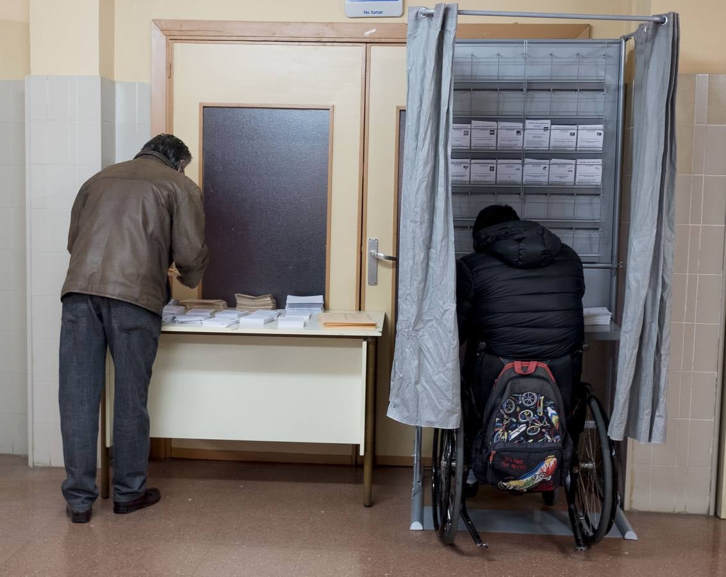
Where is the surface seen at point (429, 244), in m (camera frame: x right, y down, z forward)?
(0.23, -0.15, 2.80)

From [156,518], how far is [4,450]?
4.39 feet

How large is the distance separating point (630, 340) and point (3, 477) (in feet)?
9.47

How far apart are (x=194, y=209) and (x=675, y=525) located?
239 cm

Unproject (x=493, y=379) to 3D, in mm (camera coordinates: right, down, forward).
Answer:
(472, 328, 2869)

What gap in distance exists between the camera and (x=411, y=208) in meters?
2.78

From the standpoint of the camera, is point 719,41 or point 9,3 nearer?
point 719,41

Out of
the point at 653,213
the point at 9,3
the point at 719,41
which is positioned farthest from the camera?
the point at 9,3

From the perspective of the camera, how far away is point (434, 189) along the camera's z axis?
2.79 meters

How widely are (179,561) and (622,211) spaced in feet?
7.78

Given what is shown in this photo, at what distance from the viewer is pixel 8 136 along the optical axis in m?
3.96

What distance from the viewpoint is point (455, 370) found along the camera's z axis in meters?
2.76

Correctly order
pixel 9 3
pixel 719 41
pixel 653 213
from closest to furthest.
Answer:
pixel 653 213, pixel 719 41, pixel 9 3

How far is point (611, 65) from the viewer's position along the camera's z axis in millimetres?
3463

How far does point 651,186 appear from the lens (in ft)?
9.11

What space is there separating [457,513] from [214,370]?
1263 mm

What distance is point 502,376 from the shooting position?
281 cm

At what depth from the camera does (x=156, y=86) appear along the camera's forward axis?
3928mm

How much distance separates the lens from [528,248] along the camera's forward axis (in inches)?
111

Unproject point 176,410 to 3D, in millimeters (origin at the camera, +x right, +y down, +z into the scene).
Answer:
(-819, 536, 3488)

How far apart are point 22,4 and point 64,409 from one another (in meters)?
2.10

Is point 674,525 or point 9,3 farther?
point 9,3

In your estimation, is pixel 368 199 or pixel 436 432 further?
pixel 368 199
